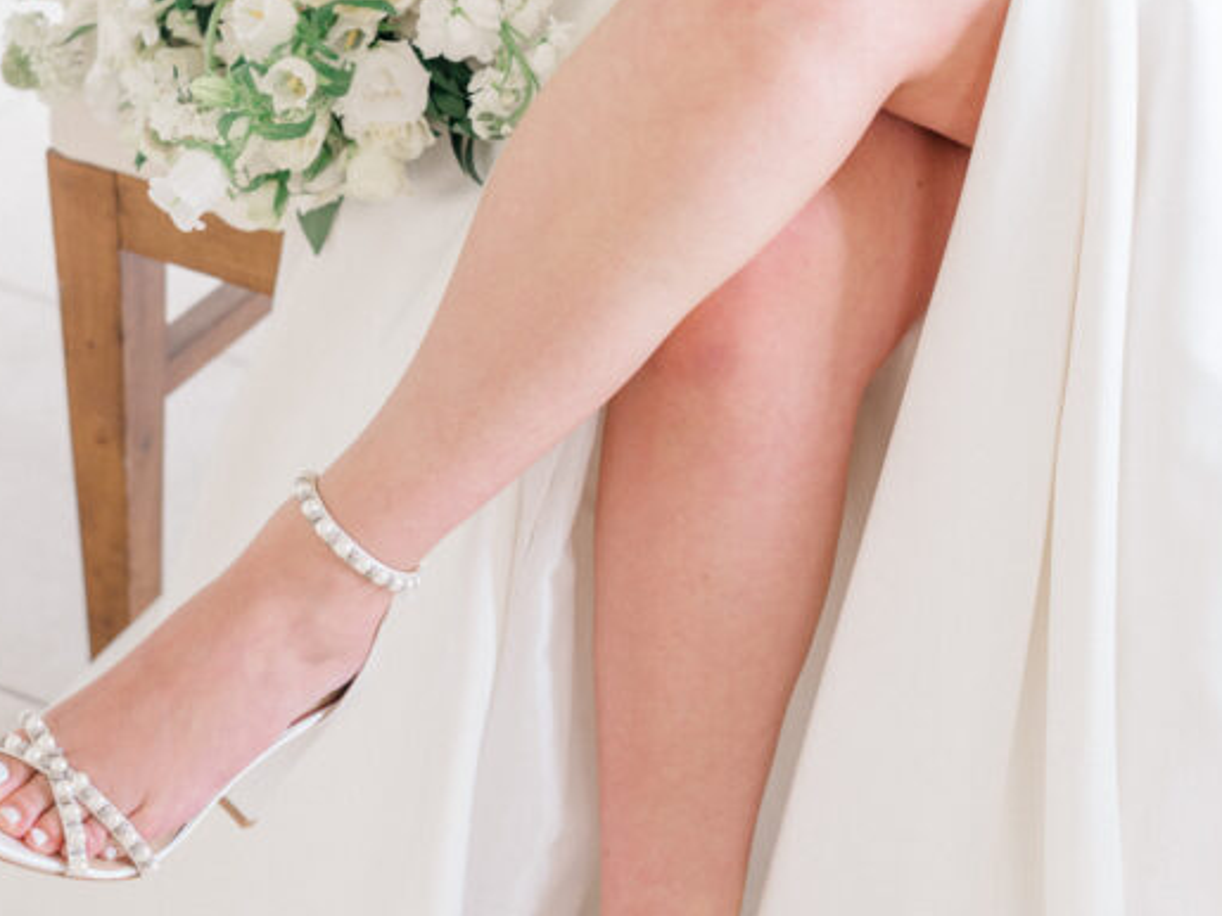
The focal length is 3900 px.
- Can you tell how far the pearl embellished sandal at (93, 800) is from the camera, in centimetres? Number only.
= 178.1
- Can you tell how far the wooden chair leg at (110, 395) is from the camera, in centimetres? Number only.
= 220.3
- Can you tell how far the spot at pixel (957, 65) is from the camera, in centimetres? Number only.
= 175.1
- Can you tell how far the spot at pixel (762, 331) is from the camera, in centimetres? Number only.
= 177.3
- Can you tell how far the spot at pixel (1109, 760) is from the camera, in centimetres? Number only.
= 176.5
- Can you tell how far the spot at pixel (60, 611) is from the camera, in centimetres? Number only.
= 235.8
